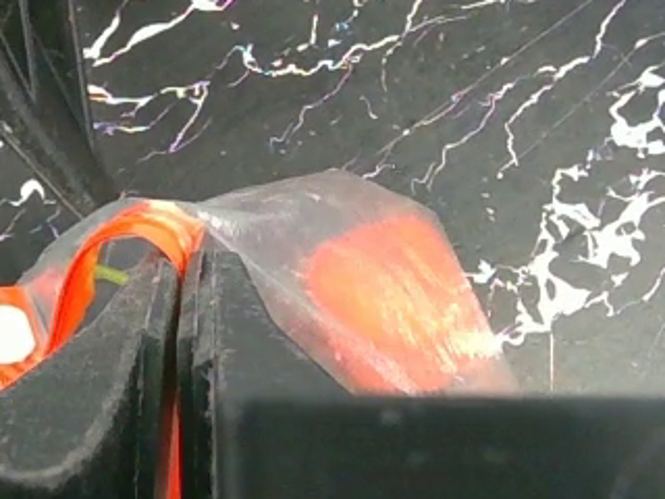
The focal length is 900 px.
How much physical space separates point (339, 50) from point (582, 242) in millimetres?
146

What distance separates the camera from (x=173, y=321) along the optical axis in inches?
5.00

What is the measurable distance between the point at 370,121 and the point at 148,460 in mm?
342

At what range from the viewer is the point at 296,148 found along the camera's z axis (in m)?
0.431

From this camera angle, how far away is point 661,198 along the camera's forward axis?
16.08 inches

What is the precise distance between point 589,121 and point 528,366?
0.382ft

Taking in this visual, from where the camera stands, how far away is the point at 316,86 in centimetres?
43.9

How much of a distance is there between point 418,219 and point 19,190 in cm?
19.7

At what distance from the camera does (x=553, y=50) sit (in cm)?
43.3

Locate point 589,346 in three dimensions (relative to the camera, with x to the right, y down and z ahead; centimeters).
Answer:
(10.5, 3.9, 39.4)

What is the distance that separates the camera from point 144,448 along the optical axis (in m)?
0.097

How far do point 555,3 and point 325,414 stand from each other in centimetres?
43.8

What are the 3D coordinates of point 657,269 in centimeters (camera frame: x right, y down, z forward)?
(13.6, 0.7, 40.1)

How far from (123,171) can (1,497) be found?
0.405 m

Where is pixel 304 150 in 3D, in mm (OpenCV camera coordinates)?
(-14, -48, 430)

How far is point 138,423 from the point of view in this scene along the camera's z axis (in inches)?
3.59

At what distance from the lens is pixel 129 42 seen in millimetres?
456

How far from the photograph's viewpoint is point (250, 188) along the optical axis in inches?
16.81
